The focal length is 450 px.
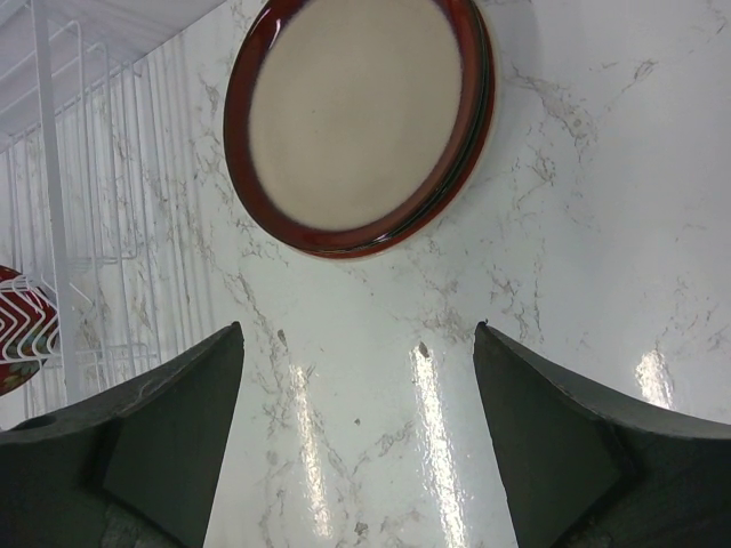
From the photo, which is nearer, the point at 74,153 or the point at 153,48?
the point at 153,48

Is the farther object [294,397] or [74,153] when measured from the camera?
[74,153]

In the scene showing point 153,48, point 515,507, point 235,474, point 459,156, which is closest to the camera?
point 515,507

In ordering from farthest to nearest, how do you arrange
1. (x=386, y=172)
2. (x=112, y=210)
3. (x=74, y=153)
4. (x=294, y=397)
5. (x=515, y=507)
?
(x=74, y=153) → (x=112, y=210) → (x=294, y=397) → (x=386, y=172) → (x=515, y=507)

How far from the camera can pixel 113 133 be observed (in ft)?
1.646

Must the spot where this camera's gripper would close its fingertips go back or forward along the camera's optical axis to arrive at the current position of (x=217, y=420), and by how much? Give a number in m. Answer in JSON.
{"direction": "back", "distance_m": 0.027}

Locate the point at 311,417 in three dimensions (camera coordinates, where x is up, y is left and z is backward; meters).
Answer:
(-0.117, 0.043, -0.366)

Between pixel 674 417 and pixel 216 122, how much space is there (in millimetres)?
430

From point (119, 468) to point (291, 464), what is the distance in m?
0.328

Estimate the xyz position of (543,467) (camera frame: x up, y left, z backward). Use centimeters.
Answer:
(-4.0, -3.8, -9.3)

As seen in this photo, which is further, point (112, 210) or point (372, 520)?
point (112, 210)

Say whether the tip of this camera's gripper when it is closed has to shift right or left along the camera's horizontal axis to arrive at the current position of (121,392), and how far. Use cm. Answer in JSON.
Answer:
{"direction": "left", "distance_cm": 4.8}

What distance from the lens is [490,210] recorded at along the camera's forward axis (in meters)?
0.296

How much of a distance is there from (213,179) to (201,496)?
359mm

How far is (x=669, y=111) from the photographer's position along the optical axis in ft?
0.812

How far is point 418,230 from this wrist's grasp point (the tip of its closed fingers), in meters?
0.148

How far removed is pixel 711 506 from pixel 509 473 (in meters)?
0.066

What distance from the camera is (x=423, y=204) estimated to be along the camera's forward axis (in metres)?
0.269

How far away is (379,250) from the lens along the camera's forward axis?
299 mm

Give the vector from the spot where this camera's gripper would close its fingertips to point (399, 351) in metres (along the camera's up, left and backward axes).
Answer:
(-0.035, -0.028, -0.179)

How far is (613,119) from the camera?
261 mm

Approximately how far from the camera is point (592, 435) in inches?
2.86

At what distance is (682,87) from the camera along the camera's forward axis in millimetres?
245

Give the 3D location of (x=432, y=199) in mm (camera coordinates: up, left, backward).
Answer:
(45, -41, -268)

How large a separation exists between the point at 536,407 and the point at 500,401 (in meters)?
0.025

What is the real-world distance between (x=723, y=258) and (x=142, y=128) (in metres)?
0.515

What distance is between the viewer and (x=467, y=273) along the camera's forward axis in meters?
0.303
